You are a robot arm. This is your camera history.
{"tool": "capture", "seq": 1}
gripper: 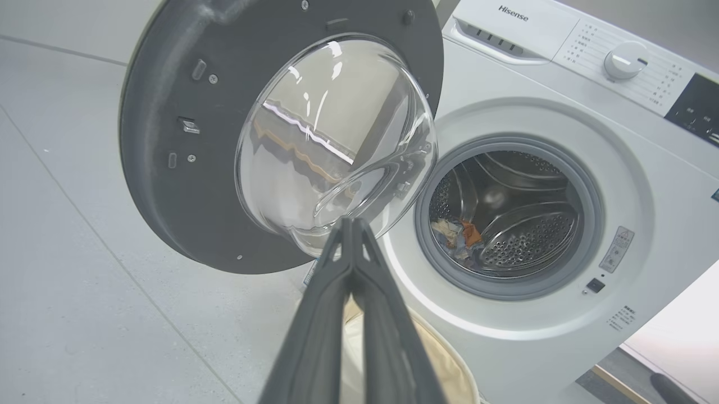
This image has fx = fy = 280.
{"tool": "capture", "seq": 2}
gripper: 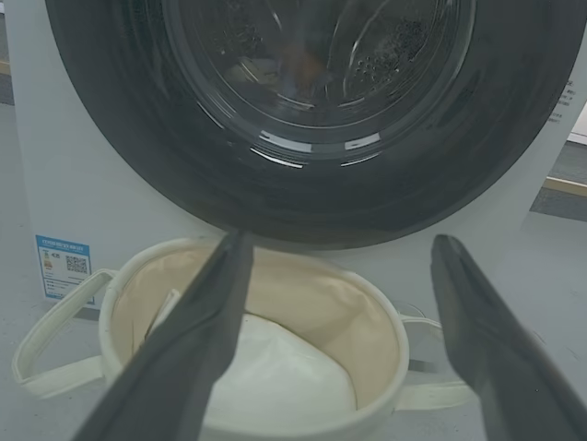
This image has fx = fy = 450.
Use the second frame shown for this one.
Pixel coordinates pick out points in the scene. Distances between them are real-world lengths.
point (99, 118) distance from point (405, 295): 43.6 cm
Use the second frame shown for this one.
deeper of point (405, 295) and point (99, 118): point (405, 295)
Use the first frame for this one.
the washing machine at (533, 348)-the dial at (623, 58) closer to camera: the dial
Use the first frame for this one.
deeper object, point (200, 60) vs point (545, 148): point (545, 148)
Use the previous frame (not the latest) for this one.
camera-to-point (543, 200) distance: 78.4 cm
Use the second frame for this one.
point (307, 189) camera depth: 51.1 cm
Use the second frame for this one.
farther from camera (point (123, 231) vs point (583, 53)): point (123, 231)
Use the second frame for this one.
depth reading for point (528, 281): 94.2 cm
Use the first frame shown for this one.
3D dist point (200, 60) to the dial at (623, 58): 61.6 cm
